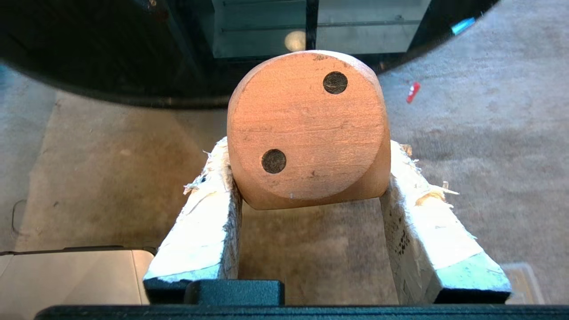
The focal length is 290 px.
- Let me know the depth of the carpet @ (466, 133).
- Approximately 0.711 metres.
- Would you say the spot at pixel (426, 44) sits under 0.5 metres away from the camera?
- Yes.
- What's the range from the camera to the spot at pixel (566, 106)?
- Approximately 0.723 metres.
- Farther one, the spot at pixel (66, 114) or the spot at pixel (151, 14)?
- The spot at pixel (66, 114).
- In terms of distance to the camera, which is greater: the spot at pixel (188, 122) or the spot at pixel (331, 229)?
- The spot at pixel (188, 122).
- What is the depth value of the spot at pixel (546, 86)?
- Approximately 0.745 metres.
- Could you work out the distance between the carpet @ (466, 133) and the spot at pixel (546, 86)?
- Approximately 0.269 metres.
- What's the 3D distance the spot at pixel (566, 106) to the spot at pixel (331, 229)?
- Approximately 0.690 metres.
